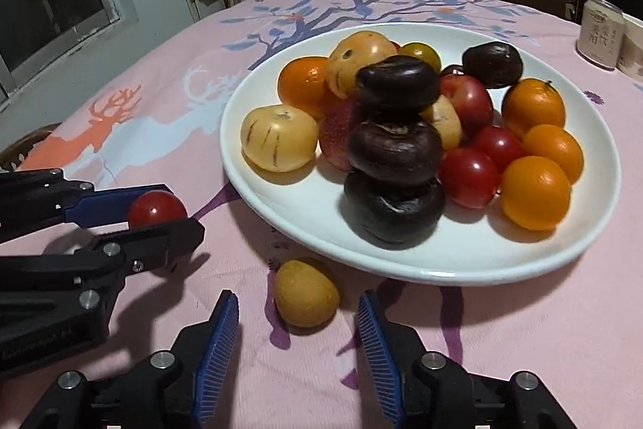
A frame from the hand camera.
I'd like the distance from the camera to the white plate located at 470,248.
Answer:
13.6 cm
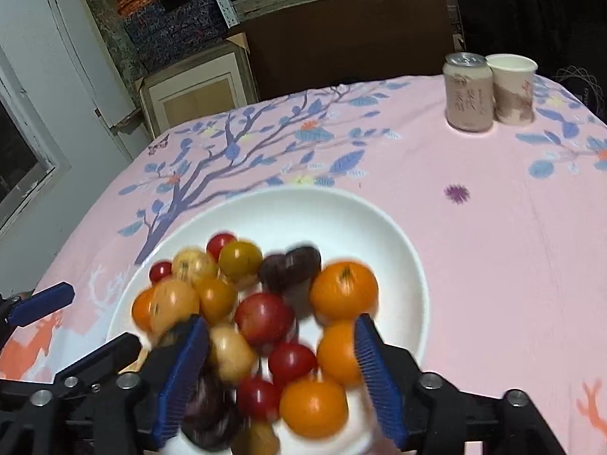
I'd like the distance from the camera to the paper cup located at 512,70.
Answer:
25.1 cm
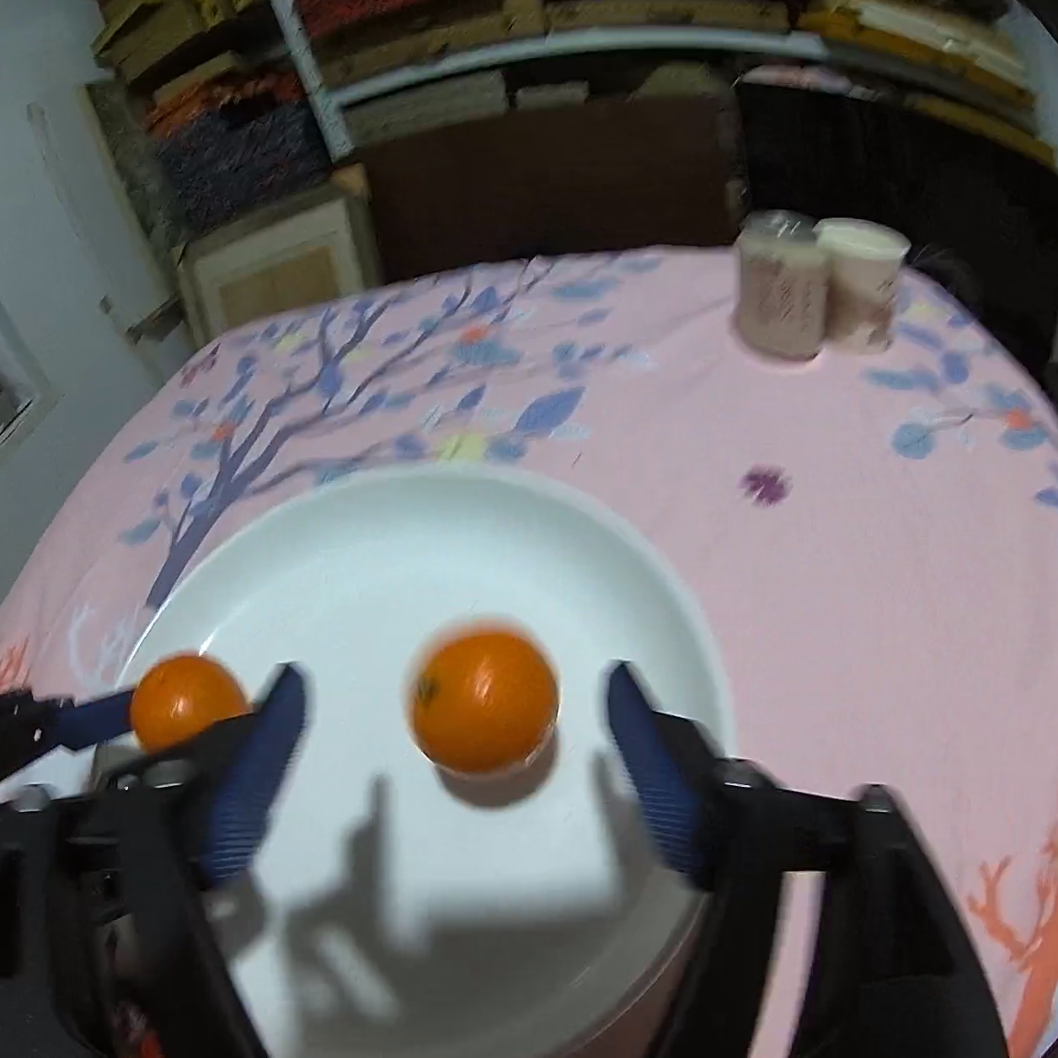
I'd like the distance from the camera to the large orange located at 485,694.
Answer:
13.8 cm
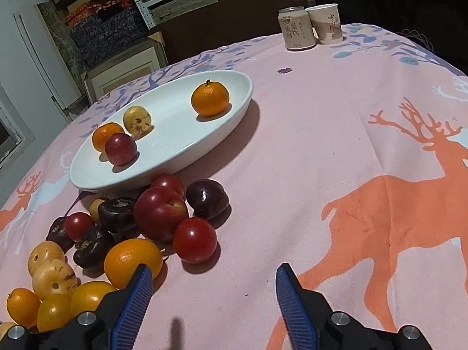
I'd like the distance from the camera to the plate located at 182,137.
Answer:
29.3 cm
